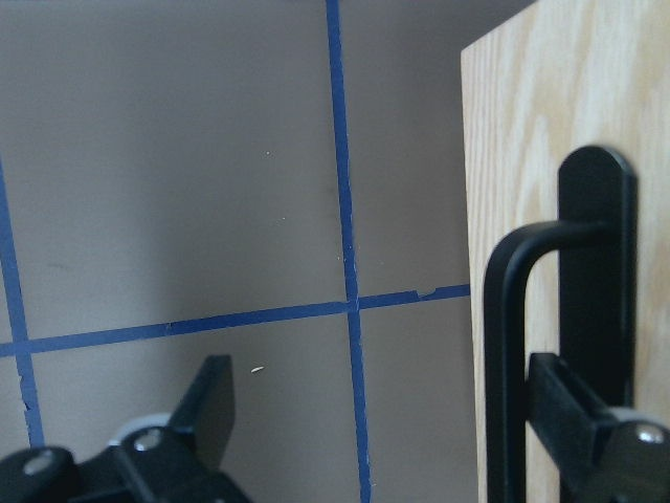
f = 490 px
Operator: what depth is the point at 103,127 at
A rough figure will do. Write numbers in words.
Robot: three hundred forty-three millimetres
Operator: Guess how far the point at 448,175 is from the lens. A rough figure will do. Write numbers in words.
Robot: three hundred ninety-seven millimetres
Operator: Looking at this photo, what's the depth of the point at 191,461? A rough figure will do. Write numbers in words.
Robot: ninety-three millimetres
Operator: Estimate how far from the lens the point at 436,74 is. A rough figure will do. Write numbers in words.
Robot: three hundred eighty-six millimetres
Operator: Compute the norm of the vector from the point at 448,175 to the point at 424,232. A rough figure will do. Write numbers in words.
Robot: fifty millimetres
